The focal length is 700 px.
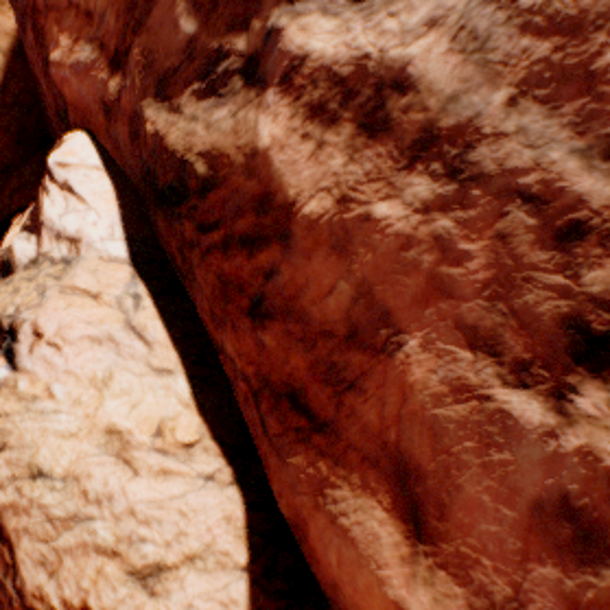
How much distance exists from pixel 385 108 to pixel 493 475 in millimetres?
1170

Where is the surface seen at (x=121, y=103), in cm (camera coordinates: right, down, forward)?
(-96, -104, 354)

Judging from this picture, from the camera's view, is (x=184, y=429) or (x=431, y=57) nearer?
(x=431, y=57)

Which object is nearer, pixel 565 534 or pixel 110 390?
pixel 565 534

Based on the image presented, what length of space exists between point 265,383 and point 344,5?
1.44 m

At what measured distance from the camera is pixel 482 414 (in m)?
2.12

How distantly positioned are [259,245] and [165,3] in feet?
4.76

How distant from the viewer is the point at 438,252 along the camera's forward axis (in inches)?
87.8

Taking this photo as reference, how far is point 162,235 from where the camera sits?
11.2 ft

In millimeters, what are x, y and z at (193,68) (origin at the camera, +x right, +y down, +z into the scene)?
(-525, -1080, 3206)

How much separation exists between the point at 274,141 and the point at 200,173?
0.46 m

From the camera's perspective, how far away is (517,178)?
6.92ft

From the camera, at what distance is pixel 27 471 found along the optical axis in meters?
2.70

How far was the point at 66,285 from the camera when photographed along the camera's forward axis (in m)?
3.11

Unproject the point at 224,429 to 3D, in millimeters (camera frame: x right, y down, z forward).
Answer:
(-361, 540, 3008)

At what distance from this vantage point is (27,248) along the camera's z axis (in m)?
3.44

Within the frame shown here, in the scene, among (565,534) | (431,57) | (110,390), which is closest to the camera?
(565,534)

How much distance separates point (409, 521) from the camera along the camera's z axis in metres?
2.26

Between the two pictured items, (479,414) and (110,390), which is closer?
(479,414)

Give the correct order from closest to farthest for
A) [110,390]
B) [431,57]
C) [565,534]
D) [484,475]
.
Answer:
[565,534] → [484,475] → [431,57] → [110,390]

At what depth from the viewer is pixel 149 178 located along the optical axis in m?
3.33

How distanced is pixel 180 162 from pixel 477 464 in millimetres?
1751

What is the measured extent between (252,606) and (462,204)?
177cm
